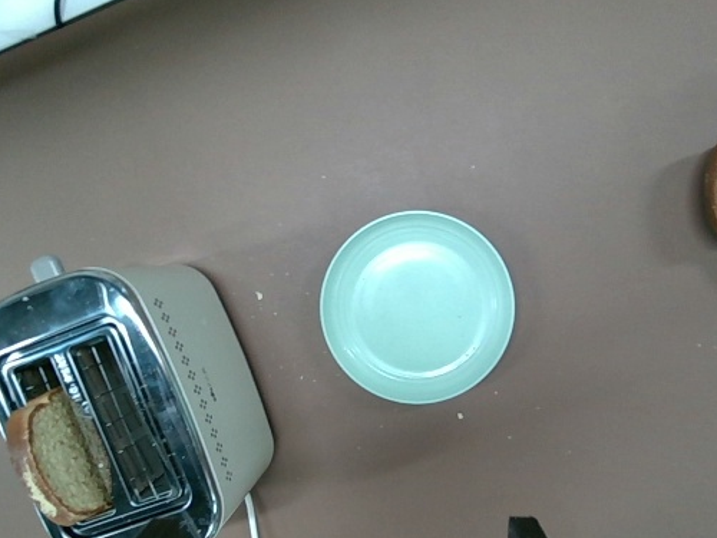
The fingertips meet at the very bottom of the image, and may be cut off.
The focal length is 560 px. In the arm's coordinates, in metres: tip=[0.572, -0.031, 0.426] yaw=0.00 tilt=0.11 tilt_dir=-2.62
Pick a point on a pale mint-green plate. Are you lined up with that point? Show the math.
Pale mint-green plate: pixel (416, 299)
Where the gripper would land: (412, 318)
Offset right in the image ≈ 0.005 m
Offset up in the image ≈ 0.021 m
Image right, in the arm's axes = (cos(yaw), sin(yaw)) = (cos(0.00), sin(0.00)) = (1.000, 0.000)
Image up, in the arm's axes = (-sin(yaw), cos(yaw)) = (0.000, 1.000)
Move = offset right · image right + offset up · image up = 0.005 · (1.000, 0.000) + 0.021 · (0.000, 1.000) = (0.005, 0.021) m
New position = tip + move = (0.572, -0.031) + (0.005, 0.021) = (0.577, -0.010) m
Distance to move = √(0.005² + 0.021²) = 0.022 m
Lined up (within 0.02 m)? 0.022 ≥ 0.02, so no
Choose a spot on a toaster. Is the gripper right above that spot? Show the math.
Toaster: pixel (139, 345)
Where the gripper would land: (412, 318)
Offset right in the image ≈ -0.205 m
Offset up in the image ≈ 0.007 m (measured in the arm's xy plane; from this camera angle, the point appears below the landing spot)
Image right, in the arm's axes = (cos(yaw), sin(yaw)) = (cos(0.00), sin(0.00)) = (1.000, 0.000)
Image up, in the arm's axes = (-sin(yaw), cos(yaw)) = (0.000, 1.000)
Move = offset right · image right + offset up · image up = -0.205 · (1.000, 0.000) + 0.007 · (0.000, 1.000) = (-0.205, 0.007) m
New position = tip + move = (0.572, -0.031) + (-0.205, 0.007) = (0.367, -0.024) m
Distance to move = √((-0.205)² + 0.007²) = 0.205 m
Lined up (within 0.02 m)? 0.205 ≥ 0.02, so no
